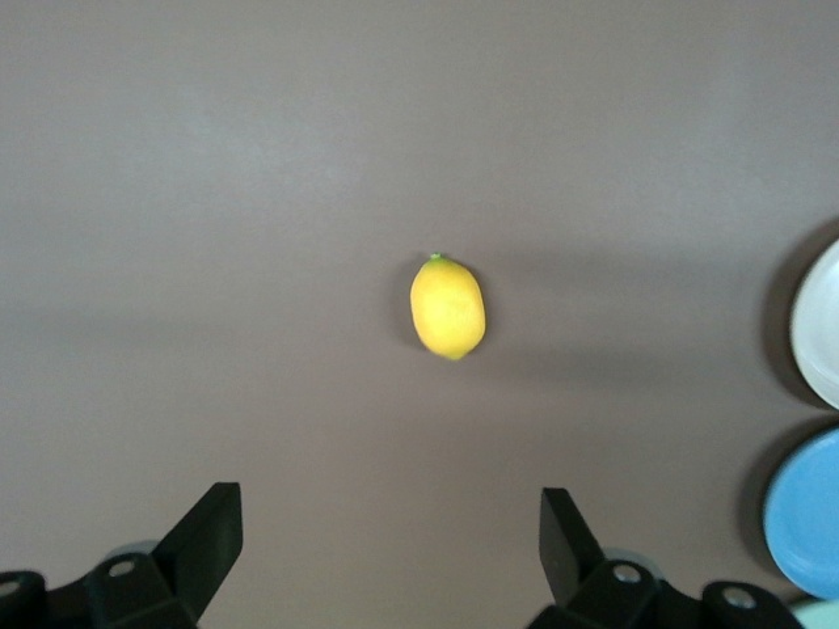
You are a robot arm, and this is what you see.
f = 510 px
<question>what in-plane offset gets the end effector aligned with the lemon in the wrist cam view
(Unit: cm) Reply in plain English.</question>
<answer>To center the lemon on the tool axis, the gripper moves 3.0 cm right and 5.4 cm up.</answer>
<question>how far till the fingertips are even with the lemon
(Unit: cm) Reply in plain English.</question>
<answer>The approach depth from the fingertips to the lemon is about 26.4 cm.</answer>
